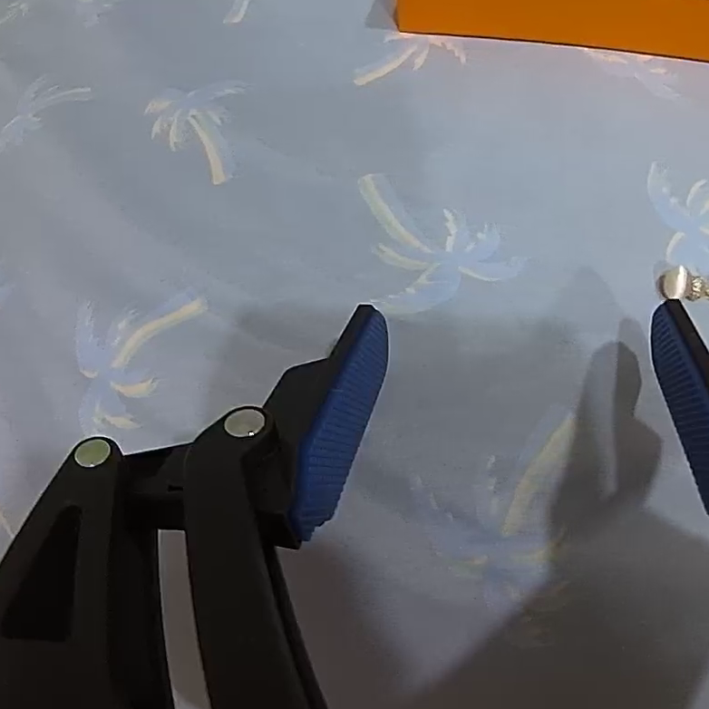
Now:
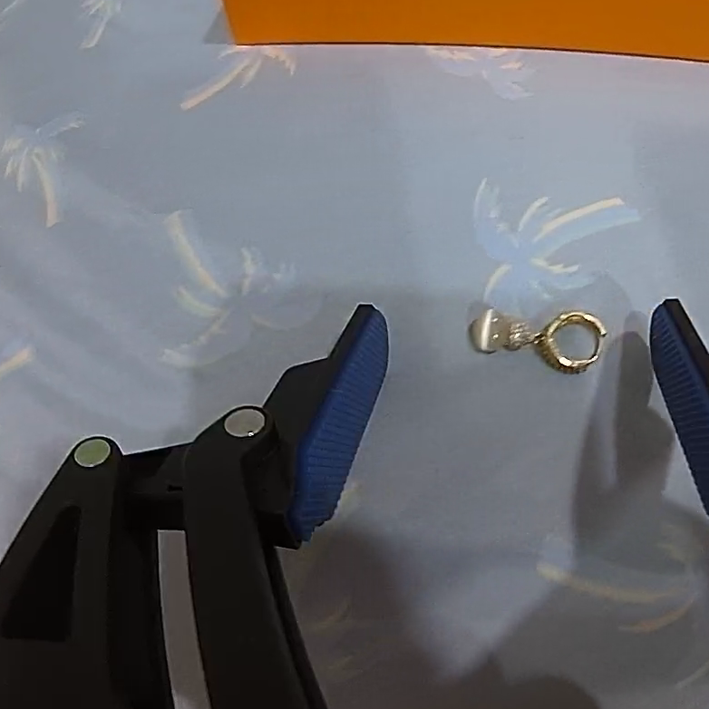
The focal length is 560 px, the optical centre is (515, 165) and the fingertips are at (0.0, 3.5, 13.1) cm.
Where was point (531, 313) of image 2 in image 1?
[705, 271]
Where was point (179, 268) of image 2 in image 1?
[376, 227]
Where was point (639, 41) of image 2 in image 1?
out of view
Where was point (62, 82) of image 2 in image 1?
[209, 52]
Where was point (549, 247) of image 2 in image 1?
out of view
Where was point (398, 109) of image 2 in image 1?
[567, 100]
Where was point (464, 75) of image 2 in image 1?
[620, 76]
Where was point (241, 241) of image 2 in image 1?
[441, 204]
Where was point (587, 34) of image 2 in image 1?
out of view
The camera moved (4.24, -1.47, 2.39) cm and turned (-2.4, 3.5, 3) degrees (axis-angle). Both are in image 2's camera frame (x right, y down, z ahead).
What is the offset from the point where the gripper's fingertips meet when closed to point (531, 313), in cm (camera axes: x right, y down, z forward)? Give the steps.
In image 1: (705, 271)
Lens distortion: too large to triangulate
Depth ~ 13.4 cm
Right of the camera = (x - centre x) * depth / focal length = (531 - 515) * 13.4 / 560 = 0.4 cm
Down from the camera = (y - centre y) * depth / focal length = (313 - 165) * 13.4 / 560 = 3.5 cm
Offset = (right, down, depth) - fingertips = (0.4, 3.5, 13.4) - (0.0, 3.5, 13.1) = (0.4, 0.0, 0.3) cm
Between the fingers? yes
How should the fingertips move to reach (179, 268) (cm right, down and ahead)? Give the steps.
In image 1: (376, 227)
Lens distortion: too large to triangulate
Depth ~ 12.9 cm
Right of the camera ~ -9.0 cm
Down from the camera ~ 2.8 cm
Offset = (right, down, depth) - fingertips = (-9.0, 2.8, 12.9) - (0.0, 3.5, 13.1) = (-9.0, -0.7, -0.2) cm
Between the fingers? no
